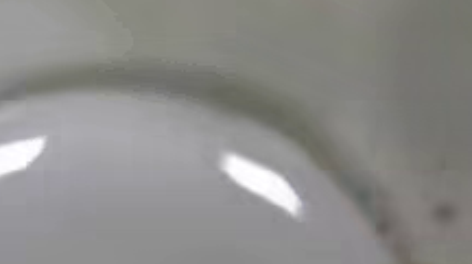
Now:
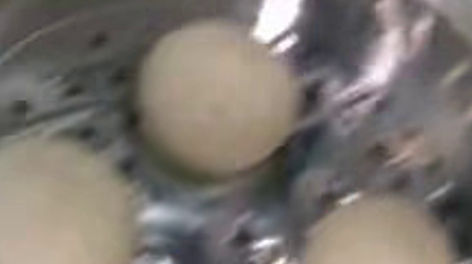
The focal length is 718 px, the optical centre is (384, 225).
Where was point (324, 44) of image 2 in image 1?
out of view
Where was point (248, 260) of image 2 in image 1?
out of view
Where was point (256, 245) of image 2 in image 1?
out of view
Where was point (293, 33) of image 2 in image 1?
out of view
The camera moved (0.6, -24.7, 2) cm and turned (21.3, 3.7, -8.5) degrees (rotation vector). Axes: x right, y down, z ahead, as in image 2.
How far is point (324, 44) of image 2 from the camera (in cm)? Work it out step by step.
Match in image 1: out of view, so can't triangulate
Depth: about 41.0 cm
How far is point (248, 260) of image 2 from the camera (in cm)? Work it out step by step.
Match in image 1: out of view, so can't triangulate
Depth: about 34.8 cm
